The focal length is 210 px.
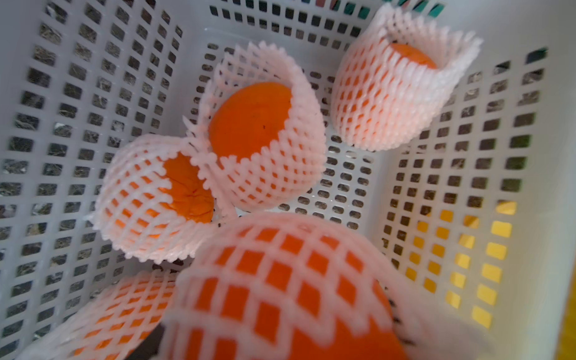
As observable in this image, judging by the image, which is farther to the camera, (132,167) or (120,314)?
(120,314)

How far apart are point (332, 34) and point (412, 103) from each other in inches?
3.67

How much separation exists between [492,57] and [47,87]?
0.24 m

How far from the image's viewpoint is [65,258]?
131 millimetres

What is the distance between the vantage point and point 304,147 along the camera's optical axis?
106 mm

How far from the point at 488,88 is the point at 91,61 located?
0.23m

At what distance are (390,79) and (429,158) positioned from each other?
6.8 centimetres

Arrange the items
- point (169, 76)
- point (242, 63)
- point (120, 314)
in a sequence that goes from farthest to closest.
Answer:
point (169, 76)
point (120, 314)
point (242, 63)

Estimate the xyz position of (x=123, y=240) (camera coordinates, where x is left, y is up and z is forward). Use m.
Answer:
(0.089, -0.031, 0.113)

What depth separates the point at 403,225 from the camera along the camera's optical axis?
154mm

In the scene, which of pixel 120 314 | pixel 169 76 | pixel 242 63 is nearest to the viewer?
pixel 242 63

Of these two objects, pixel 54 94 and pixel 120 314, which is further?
pixel 120 314

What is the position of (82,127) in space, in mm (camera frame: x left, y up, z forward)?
(124, 30, 123)

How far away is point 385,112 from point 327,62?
91 mm

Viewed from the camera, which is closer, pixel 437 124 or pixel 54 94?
pixel 54 94

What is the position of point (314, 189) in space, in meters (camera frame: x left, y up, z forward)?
(-0.023, -0.008, 0.189)

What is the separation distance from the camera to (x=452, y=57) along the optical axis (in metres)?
0.10

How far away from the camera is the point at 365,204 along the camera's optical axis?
0.618ft

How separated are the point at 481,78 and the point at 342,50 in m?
0.10

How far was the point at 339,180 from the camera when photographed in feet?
0.62

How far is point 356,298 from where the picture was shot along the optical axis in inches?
2.12

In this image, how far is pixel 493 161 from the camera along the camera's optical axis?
11.0cm

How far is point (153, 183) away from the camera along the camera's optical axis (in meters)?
0.11
